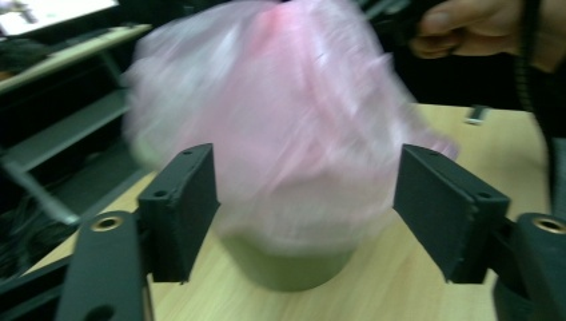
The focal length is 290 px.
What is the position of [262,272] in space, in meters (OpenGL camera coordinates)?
(-0.021, -0.114, -0.297)

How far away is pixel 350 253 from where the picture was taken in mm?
328

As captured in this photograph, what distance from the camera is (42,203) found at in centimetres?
164.9

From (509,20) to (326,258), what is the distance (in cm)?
26.3

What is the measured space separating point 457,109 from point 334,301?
0.41 metres

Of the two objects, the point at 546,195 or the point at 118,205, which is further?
the point at 118,205

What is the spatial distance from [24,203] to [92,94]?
0.77 m

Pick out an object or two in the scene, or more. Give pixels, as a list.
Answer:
- blurred bag (280, 121)

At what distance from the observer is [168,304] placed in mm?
335

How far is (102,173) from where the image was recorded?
188.8 cm

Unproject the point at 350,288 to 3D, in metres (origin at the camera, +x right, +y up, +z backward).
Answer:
(0.072, -0.135, -0.307)

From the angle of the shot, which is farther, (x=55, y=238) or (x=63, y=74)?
(x=63, y=74)

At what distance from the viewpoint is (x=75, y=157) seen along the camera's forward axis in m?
1.97

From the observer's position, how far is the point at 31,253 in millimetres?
1318

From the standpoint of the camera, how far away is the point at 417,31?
233 mm

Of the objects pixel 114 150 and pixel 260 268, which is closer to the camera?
pixel 260 268

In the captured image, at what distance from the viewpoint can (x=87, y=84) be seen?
186.7 centimetres

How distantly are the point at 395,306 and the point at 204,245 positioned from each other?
0.24 meters
